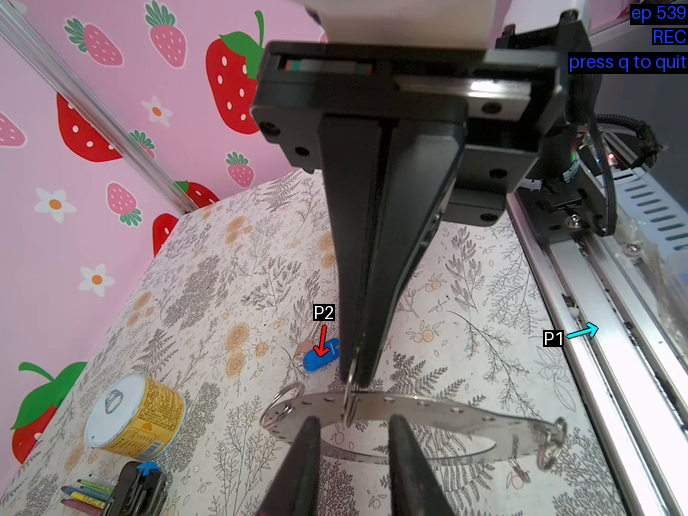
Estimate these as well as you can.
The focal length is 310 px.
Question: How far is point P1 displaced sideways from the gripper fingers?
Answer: 20 cm to the right.

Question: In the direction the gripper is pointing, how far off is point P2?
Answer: Approx. 20 cm.

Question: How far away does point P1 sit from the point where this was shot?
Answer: Approx. 25 cm.

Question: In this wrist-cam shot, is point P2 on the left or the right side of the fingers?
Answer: Left.

